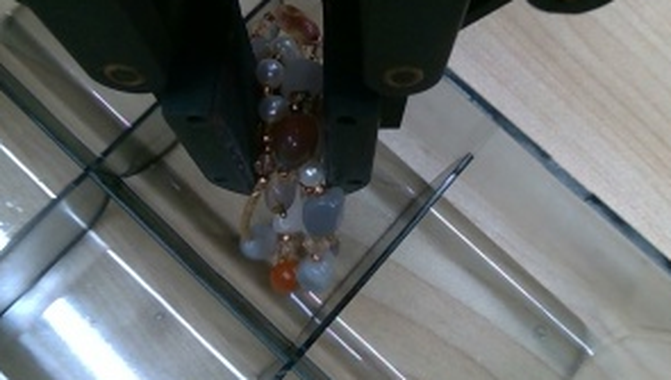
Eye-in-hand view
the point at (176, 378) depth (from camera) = 122 mm.
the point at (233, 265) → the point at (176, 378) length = 30 mm.
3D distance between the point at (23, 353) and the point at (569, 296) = 139 mm.
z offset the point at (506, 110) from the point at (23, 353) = 21 mm.
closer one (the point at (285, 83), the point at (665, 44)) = The point at (285, 83).
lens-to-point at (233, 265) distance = 127 mm.
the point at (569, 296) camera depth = 133 mm.
